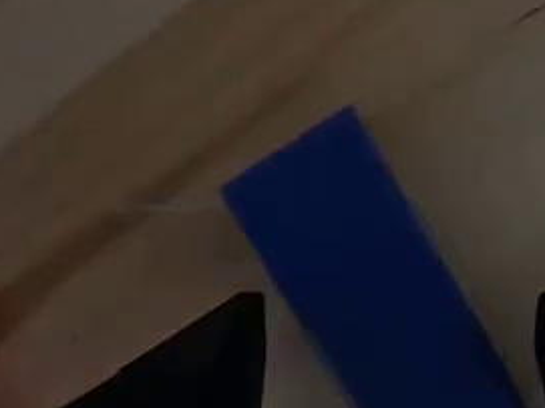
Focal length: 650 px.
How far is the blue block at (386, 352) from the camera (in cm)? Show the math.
Real span ≈ 2.3 cm
Edges: (340, 381), (466, 304)
Span in pixels = √((466 - 340)² + (381 - 304)²) = 148 px
Depth = focal length · real span / span in pixels = 650 · 2.3 / 148 = 10.1 cm
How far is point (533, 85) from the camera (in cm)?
11.2
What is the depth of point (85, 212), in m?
0.116
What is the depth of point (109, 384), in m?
0.073
